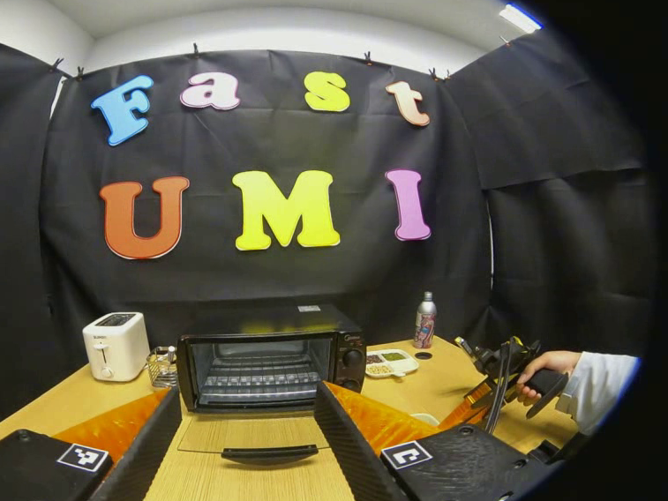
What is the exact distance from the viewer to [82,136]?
64.0 centimetres

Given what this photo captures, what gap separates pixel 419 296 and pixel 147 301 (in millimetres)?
940

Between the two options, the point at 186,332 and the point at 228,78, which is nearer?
the point at 186,332

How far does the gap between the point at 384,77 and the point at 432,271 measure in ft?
3.077

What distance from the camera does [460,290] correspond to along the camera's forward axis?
1050 millimetres

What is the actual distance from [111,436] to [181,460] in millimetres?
377

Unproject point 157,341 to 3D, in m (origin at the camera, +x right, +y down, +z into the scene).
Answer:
(-0.552, 0.338, 0.731)

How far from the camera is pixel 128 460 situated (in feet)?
0.154

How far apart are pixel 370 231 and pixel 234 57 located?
3.238ft

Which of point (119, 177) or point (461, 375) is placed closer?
point (461, 375)

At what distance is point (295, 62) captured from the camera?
0.942 m

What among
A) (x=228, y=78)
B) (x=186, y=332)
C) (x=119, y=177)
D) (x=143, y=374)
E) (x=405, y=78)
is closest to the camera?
(x=186, y=332)

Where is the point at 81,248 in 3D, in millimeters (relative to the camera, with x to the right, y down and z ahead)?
(-804, -26, 645)

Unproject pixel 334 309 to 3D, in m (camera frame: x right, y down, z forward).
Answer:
(0.004, 0.149, 0.631)

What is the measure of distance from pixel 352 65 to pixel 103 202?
1191mm

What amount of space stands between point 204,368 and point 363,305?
583 mm

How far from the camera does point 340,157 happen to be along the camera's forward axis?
0.966 metres

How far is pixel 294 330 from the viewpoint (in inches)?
18.27

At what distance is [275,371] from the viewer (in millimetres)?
561

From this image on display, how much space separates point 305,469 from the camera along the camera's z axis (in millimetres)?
295

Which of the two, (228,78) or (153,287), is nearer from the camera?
(153,287)

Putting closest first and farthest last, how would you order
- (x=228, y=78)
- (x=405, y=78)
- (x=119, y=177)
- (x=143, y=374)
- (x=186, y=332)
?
1. (x=186, y=332)
2. (x=143, y=374)
3. (x=119, y=177)
4. (x=228, y=78)
5. (x=405, y=78)

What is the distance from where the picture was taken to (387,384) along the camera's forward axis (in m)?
0.580
